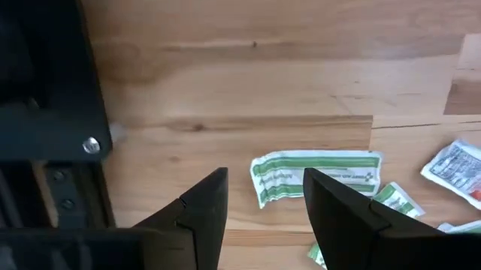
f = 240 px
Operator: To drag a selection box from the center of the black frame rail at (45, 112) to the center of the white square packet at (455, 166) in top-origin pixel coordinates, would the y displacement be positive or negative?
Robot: positive
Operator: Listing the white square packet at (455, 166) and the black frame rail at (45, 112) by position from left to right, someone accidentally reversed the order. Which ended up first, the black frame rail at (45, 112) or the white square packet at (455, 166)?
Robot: the white square packet
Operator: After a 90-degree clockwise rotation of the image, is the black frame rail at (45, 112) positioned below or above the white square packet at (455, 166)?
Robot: above
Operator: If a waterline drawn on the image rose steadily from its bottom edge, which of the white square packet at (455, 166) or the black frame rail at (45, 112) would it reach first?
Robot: the white square packet
